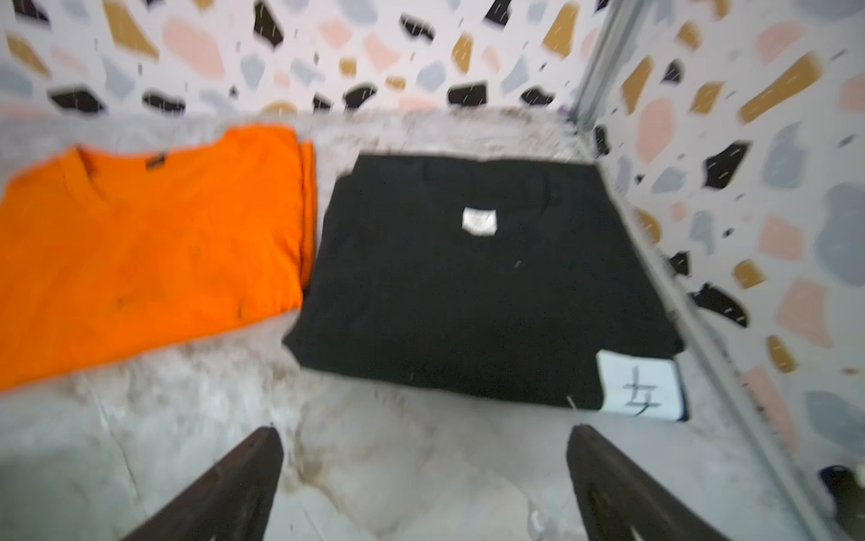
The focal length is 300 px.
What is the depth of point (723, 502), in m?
0.178
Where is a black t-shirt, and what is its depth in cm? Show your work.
Position in the image: (479, 305)
Edge pixels: (317, 257), (657, 294)
Apparent size = sqrt((657 - 317)**2 + (294 - 257)**2) = 342 px
Real size ~ 27.1 cm
Distance from the camera = focal length * real size / apparent size = 300 * 27.1 / 342 = 23.8 cm
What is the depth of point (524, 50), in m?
0.390
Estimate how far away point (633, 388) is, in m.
0.201
